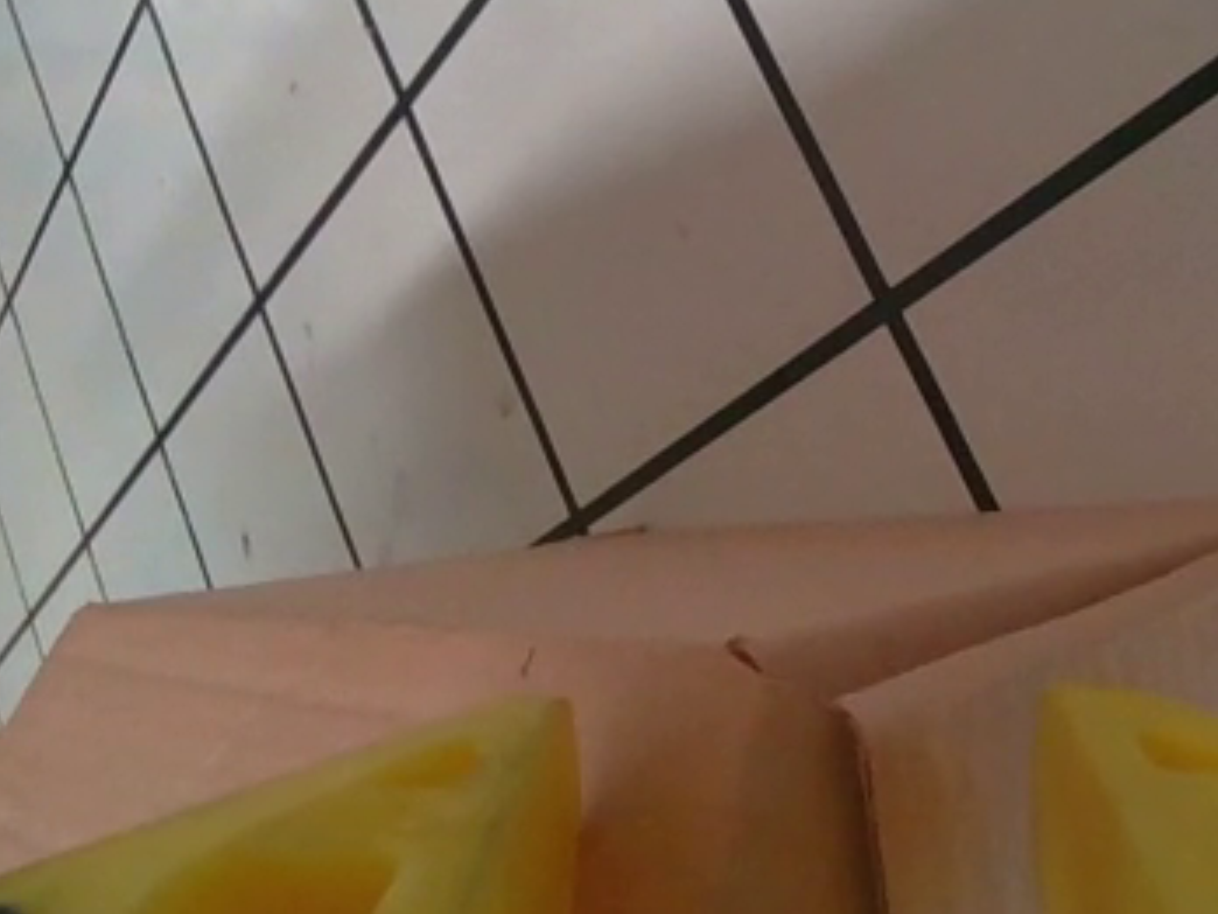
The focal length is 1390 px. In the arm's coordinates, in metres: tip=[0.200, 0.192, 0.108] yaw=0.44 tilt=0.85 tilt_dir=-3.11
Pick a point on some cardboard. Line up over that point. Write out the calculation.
Cardboard: pixel (701, 653)
Spot straight below the gripper: (806, 766)
Gap right in the image ≈ -0.011 m
Gap up in the image ≈ 0.004 m
Image right, in the arm's axes = (cos(yaw), sin(yaw)) = (cos(0.44), sin(0.44)) = (0.905, 0.426)
Image up, in the arm's axes = (-sin(yaw), cos(yaw)) = (-0.426, 0.905)
Move = gap right × image right + gap up × image up = -0.011 × (0.905, 0.426) + 0.004 × (-0.426, 0.905) = (-0.012, -0.001) m
New position = tip + move = (0.200, 0.192) + (-0.012, -0.001) = (0.188, 0.191) m
Length of the move = √((-0.012)² + (-0.001)²) = 0.012 m
Lined up to begin with (within 0.02 m)? 0.012 < 0.02, so yes
